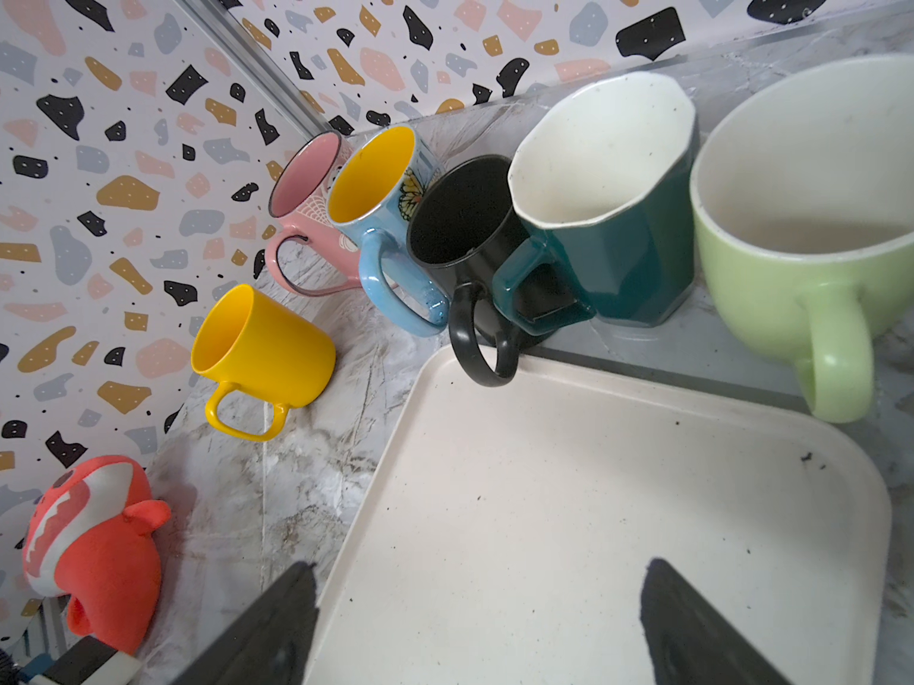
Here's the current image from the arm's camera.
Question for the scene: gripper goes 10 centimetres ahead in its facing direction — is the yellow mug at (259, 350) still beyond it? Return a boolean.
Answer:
true
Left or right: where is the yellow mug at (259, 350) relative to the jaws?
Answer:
Hmm, left.
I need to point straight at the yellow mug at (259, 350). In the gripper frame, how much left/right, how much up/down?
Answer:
You'd move 17.9 centimetres to the left and 6.1 centimetres down.
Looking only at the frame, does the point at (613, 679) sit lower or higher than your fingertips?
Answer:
In the frame, the point at (613, 679) appears lower than the fingertips.
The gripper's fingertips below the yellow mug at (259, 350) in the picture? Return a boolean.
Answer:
True.
